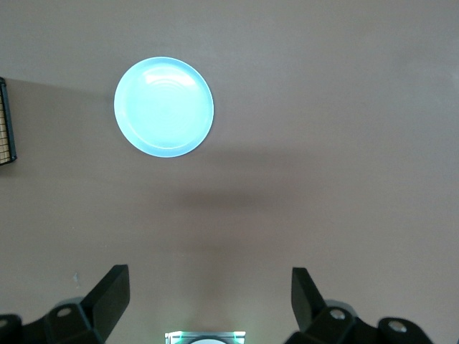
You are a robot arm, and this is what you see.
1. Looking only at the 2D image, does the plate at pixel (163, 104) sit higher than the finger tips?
Yes.
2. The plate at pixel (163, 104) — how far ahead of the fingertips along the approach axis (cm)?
39.1cm.
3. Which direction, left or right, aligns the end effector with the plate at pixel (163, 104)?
Left.
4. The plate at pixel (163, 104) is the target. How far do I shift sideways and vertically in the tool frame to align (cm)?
11.7cm left, 14.8cm up.
